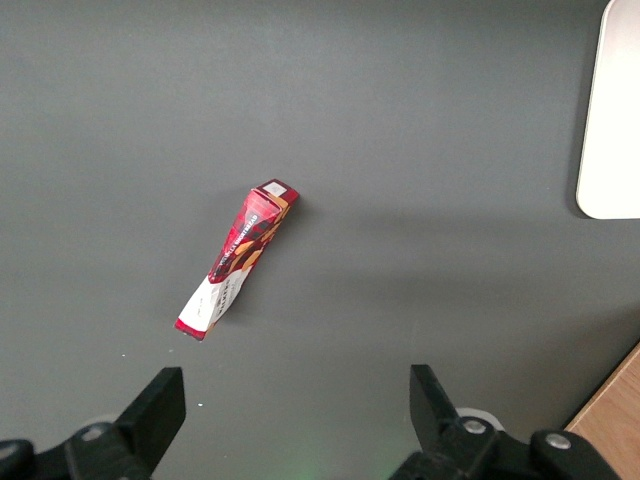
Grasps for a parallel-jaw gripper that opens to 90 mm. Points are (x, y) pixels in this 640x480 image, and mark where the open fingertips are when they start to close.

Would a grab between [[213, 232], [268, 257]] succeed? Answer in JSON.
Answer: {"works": true}

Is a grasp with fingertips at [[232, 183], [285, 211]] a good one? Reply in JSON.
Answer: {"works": false, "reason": "off_balance"}

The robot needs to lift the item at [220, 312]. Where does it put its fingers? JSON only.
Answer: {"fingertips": [[206, 243], [257, 268]]}

